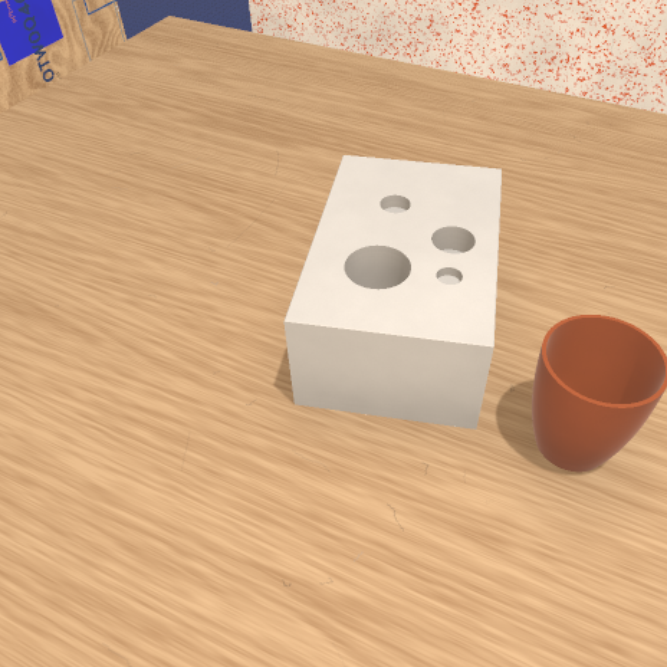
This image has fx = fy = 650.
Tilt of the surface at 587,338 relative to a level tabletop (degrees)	88
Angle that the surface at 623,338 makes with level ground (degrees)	89
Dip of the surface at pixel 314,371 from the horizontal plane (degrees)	90
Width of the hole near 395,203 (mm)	18
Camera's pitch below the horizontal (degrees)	46
